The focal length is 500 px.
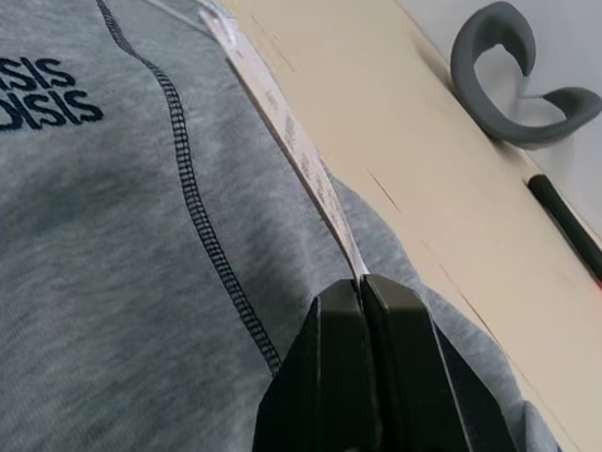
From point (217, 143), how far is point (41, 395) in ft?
0.30

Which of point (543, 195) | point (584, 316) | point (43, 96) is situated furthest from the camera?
point (543, 195)

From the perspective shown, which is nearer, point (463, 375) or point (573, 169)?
point (463, 375)

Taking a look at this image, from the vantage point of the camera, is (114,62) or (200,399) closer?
(200,399)

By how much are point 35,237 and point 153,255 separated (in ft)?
0.09

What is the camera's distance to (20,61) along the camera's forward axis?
5.77 inches

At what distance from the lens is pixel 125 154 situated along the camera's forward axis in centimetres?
14.3

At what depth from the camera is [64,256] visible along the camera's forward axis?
0.12m

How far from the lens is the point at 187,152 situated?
0.505 ft

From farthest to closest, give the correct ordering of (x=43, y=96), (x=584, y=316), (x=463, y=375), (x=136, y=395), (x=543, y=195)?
(x=543, y=195) > (x=584, y=316) > (x=43, y=96) > (x=136, y=395) > (x=463, y=375)

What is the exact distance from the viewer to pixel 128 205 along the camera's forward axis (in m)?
0.14

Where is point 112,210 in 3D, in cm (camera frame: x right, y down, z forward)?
(-4.9, -0.4, 13.2)

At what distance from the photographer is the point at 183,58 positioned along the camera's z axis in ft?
0.63

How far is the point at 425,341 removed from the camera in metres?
0.07

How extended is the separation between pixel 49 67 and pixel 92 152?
0.113ft

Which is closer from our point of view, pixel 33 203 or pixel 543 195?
pixel 33 203

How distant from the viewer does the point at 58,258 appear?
11.8 centimetres

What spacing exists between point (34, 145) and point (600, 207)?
0.59 meters

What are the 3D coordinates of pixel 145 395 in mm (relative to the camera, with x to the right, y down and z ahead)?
(-33, 36, 103)

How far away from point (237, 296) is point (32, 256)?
0.05m

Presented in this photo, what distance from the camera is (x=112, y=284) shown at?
119 mm

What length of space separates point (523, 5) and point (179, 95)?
1.756 feet

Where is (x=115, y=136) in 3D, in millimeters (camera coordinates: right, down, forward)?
(-53, -25, 145)
